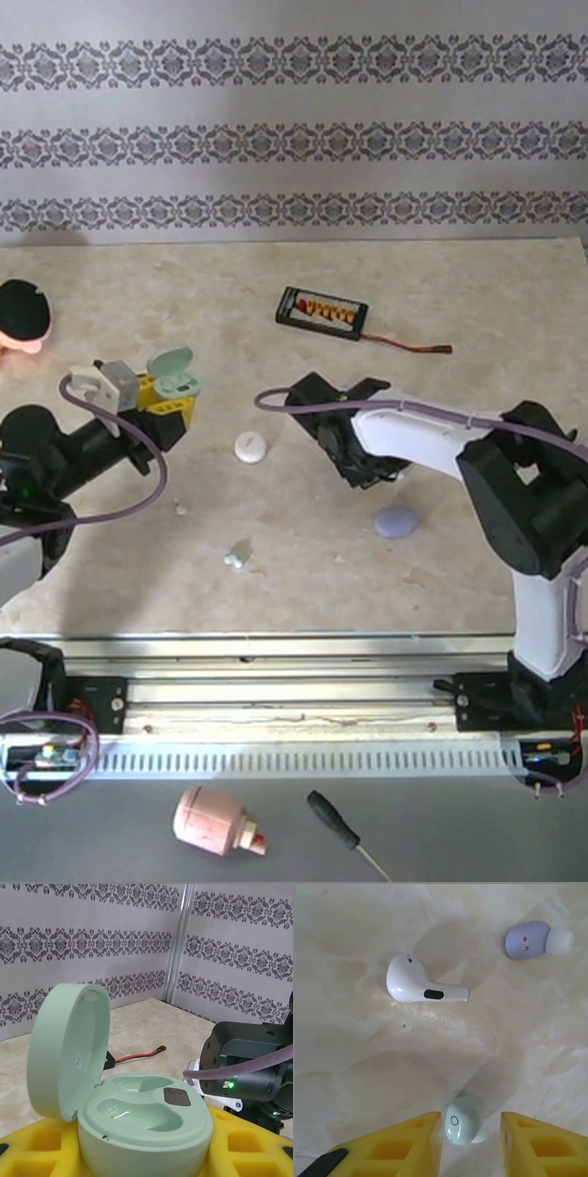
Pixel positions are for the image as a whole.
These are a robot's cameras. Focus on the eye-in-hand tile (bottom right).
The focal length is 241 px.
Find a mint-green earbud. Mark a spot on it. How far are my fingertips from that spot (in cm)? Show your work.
Where the fingertips would meet: pixel (472, 1123), depth ≈ 9.3 cm
Mint-green earbud: pixel (462, 1121), depth ≈ 10.4 cm
Ahead = object depth - fingertip depth = 10.4 - 9.3 = 1.1 cm
Right of the fingertips ≈ -0.4 cm
Down from the fingertips ≈ 0.3 cm
Distance = sqrt(ahead^2 + right^2 + down^2) = sqrt(1.1^2 + (-0.4)^2 + 0.3^2) = 1.2 cm
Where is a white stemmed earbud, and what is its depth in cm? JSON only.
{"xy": [418, 987], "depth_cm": 7.9}
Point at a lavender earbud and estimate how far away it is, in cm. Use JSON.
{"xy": [536, 939], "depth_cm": 9.7}
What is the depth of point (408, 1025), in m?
0.094
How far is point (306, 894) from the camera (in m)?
0.071
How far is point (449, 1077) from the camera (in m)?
0.109
